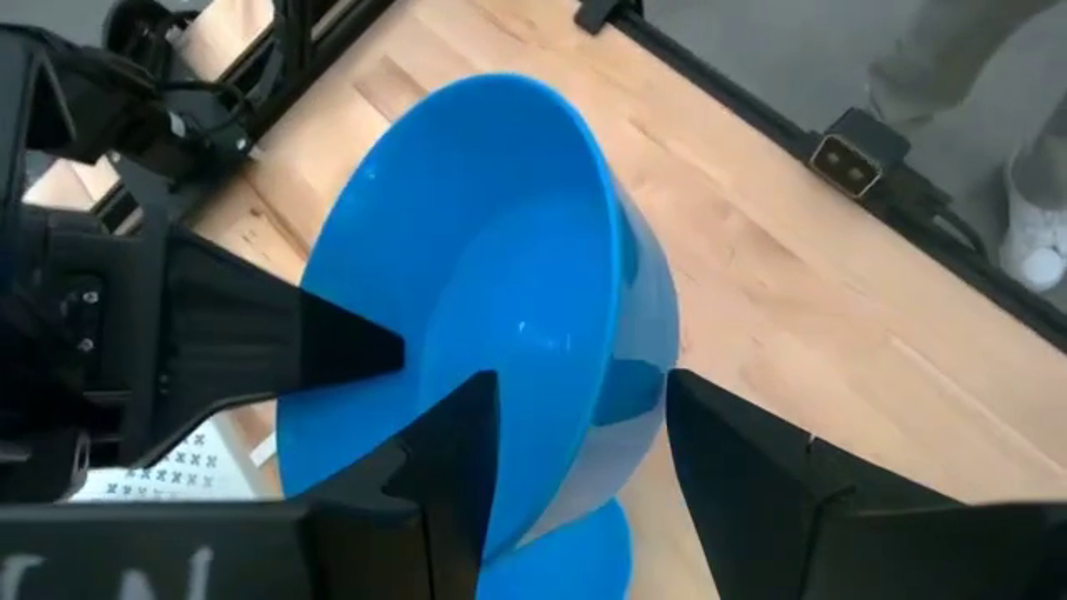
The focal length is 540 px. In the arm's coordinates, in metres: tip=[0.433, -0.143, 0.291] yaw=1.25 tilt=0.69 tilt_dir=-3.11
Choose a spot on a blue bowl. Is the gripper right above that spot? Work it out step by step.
Blue bowl: pixel (487, 249)
Spot straight below the gripper: (669, 448)
Error right in the picture ≈ -0.038 m
Error up in the picture ≈ 0.054 m
Picture right, in the arm's axes = (cos(yaw), sin(yaw)) = (cos(1.25), sin(1.25)) = (0.315, 0.949)
Picture up, in the arm's axes = (-sin(yaw), cos(yaw)) = (-0.949, 0.315)
Move = error right * picture right + error up * picture up = -0.038 * (0.315, 0.949) + 0.054 * (-0.949, 0.315) = (-0.063, -0.019) m
New position = tip + move = (0.433, -0.143) + (-0.063, -0.019) = (0.370, -0.162) m
Length of the move = sqrt((-0.063)^2 + (-0.019)^2) = 0.066 m
Lined up (within 0.02 m)? 0.066 >= 0.02, so no
